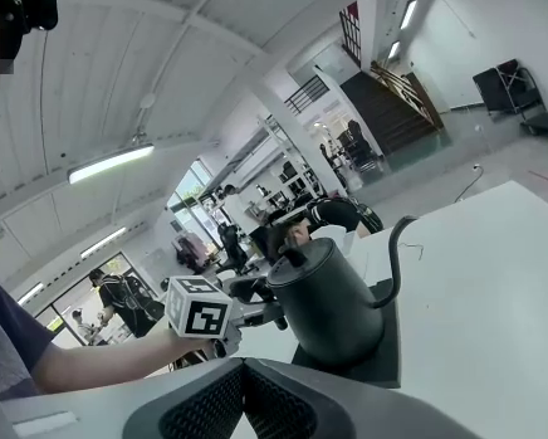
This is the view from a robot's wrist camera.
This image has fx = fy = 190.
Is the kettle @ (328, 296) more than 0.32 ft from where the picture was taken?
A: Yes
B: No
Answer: A: Yes
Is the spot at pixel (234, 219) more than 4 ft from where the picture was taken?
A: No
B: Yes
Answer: B: Yes
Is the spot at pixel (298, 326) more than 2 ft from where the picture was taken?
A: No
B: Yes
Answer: A: No
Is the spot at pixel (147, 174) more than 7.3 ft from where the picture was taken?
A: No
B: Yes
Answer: B: Yes
